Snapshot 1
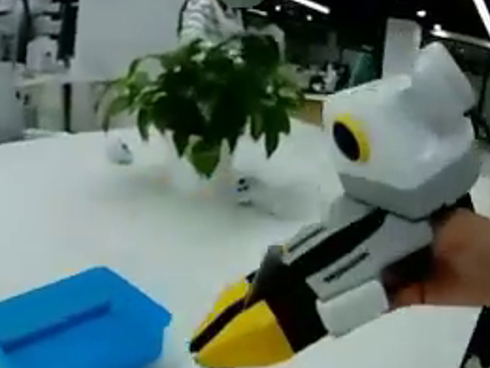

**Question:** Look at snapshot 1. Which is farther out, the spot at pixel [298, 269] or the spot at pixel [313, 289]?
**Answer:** The spot at pixel [298, 269]

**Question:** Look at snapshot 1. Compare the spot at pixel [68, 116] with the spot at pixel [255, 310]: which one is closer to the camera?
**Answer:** The spot at pixel [255, 310]

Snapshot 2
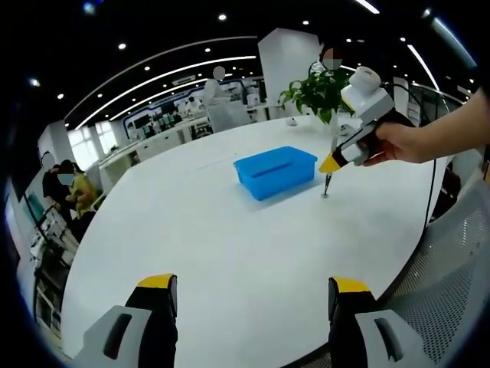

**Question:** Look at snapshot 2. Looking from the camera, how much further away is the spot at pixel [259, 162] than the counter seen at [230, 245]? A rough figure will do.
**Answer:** Roughly 16 cm

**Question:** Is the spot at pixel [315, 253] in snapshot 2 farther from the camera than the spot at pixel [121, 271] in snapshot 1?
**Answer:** No

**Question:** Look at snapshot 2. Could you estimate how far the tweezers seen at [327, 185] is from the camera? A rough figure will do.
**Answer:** Roughly 30 cm

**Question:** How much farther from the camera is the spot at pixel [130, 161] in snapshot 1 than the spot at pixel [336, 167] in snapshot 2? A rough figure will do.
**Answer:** 71 cm

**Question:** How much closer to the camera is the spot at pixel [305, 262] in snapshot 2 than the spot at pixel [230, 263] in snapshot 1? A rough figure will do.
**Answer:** 38 cm

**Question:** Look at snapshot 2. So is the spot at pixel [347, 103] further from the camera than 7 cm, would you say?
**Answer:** Yes

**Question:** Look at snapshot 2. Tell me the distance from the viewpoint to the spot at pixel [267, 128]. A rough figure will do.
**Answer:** Roughly 88 cm

